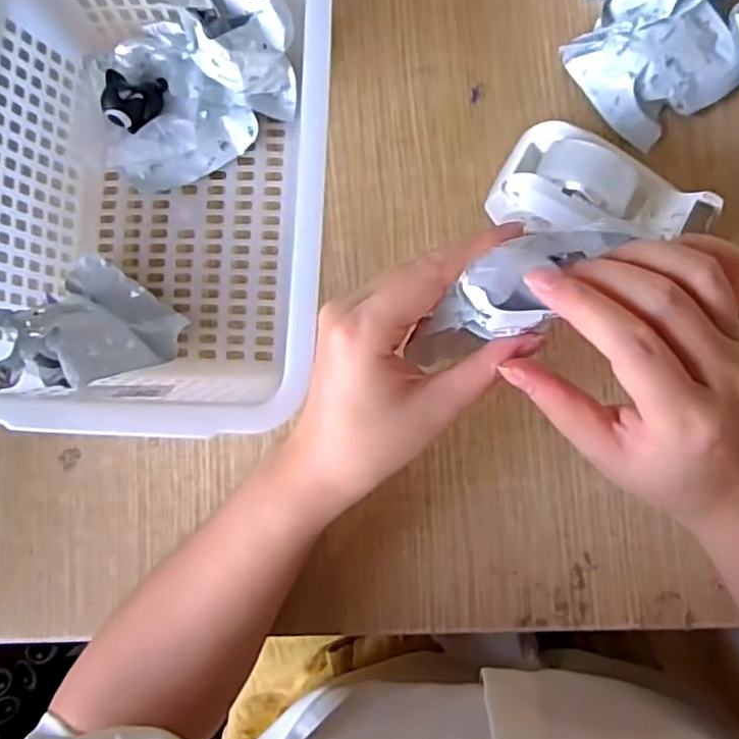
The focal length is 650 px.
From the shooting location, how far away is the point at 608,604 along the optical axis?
36.5cm

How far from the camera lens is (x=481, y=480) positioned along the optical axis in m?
0.379

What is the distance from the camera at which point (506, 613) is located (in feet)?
1.222

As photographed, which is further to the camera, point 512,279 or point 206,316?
point 206,316

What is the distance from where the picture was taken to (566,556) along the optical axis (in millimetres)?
371

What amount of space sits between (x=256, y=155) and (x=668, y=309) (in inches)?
10.59

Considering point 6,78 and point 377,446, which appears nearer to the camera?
point 377,446

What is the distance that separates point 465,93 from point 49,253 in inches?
10.71

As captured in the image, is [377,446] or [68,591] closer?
[377,446]

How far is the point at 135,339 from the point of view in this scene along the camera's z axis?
14.98 inches

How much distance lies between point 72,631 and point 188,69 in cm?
35.0

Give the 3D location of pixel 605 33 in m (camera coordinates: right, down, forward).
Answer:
(0.137, -0.195, 0.370)

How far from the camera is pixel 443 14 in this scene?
0.402 metres

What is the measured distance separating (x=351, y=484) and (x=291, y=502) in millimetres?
30

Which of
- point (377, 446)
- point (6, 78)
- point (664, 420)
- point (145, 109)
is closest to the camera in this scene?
point (664, 420)

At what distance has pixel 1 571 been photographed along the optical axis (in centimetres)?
41.2

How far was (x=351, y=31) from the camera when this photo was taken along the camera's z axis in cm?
40.6

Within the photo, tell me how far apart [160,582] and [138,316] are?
15.9 centimetres

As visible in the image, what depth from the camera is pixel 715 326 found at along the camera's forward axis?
0.777ft

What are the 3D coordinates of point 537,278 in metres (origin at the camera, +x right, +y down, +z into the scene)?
(0.062, -0.034, 0.238)

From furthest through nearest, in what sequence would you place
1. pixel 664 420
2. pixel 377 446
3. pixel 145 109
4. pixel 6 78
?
1. pixel 145 109
2. pixel 6 78
3. pixel 377 446
4. pixel 664 420

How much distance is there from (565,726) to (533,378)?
0.540ft

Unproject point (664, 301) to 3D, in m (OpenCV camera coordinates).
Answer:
(0.104, -0.024, 0.229)
